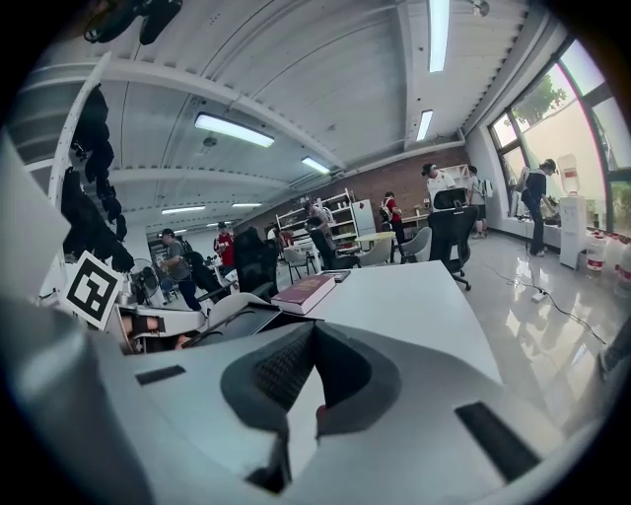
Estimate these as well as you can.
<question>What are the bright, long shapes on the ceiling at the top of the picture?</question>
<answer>They are ceiling lights.</answer>
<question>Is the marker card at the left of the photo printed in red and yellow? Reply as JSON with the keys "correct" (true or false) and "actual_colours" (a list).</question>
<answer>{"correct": false, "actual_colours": ["black", "white"]}</answer>
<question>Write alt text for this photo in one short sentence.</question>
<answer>Fisheye view from a gripper at a white table in a busy room with several people and office chairs.</answer>
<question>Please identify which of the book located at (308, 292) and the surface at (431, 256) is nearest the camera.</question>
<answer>The book located at (308, 292)</answer>
